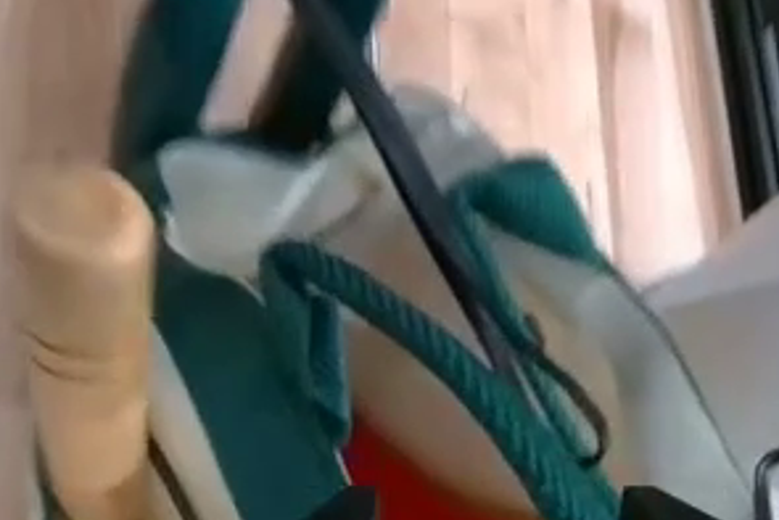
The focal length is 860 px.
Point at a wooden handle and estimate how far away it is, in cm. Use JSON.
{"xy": [80, 212], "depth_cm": 10.1}
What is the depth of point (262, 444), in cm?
16.2
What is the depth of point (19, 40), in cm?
28.9
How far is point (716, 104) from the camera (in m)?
0.48
